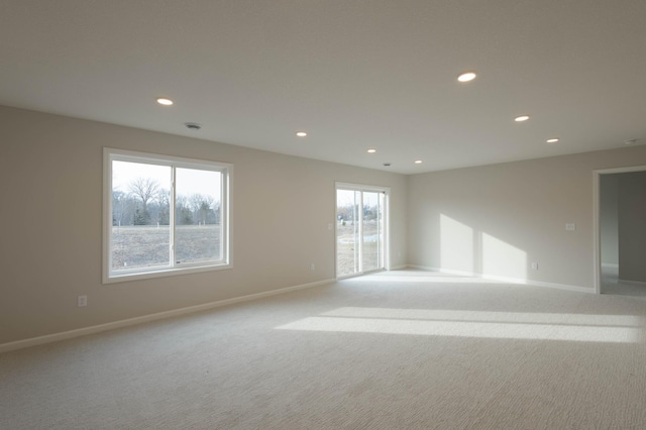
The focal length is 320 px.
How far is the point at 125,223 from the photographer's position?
4176mm

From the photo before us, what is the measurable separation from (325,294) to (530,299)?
3.39 metres

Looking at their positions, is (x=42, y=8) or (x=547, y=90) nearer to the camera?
(x=42, y=8)

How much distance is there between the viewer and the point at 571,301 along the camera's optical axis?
5.07 m

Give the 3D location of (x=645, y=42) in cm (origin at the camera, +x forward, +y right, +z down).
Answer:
(212, 216, -115)

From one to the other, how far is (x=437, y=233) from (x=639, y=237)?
3.91 meters

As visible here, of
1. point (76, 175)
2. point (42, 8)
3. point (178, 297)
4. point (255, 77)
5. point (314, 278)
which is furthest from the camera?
point (314, 278)

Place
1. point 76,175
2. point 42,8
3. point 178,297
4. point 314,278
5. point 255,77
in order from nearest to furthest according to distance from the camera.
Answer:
point 42,8 → point 255,77 → point 76,175 → point 178,297 → point 314,278

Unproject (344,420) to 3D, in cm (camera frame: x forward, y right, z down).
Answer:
(213, 15, 138)

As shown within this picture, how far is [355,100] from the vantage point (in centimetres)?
319

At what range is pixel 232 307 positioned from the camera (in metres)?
4.79

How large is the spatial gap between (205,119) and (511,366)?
4.13 meters

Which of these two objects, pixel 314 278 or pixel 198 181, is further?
pixel 314 278

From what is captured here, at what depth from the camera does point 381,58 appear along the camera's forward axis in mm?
2348

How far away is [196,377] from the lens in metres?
2.73

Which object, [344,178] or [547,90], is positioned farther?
[344,178]

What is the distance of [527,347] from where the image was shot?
3283 mm

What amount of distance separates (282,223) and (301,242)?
582 mm

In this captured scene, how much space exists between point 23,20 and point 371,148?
4360 mm

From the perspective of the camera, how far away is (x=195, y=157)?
4.70m

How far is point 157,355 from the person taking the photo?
3.15 meters

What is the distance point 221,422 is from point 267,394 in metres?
0.42

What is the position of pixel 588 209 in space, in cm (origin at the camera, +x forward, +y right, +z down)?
(567, 476, -10)
